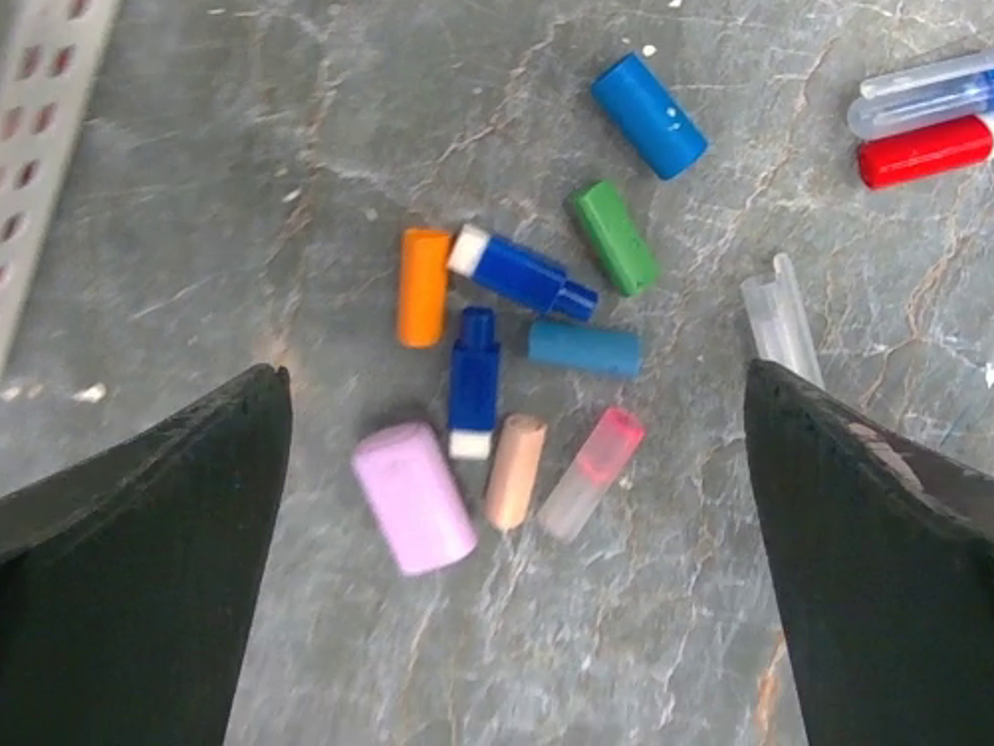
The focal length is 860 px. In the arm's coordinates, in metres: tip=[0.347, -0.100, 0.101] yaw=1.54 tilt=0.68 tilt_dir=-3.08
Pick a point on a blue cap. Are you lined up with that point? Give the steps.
Blue cap: pixel (631, 96)
Going straight down, the gripper lands at: (539, 281)
Offset right in the picture ≈ 0.024 m
Offset up in the picture ≈ 0.048 m
Picture right, in the arm's axes = (cos(yaw), sin(yaw)) = (cos(1.54), sin(1.54)) = (0.031, 1.000)
Picture up, in the arm's axes = (-sin(yaw), cos(yaw)) = (-1.000, 0.031)
Move = offset right · picture right + offset up · picture up = 0.024 · (0.031, 1.000) + 0.048 · (-1.000, 0.031) = (-0.047, 0.025) m
Target = tip + move = (0.347, -0.100) + (-0.047, 0.025) = (0.300, -0.075) m
Distance to move = √((-0.047)² + 0.025²) = 0.053 m
Lined up (within 0.02 m)? 0.053 ≥ 0.02, so no
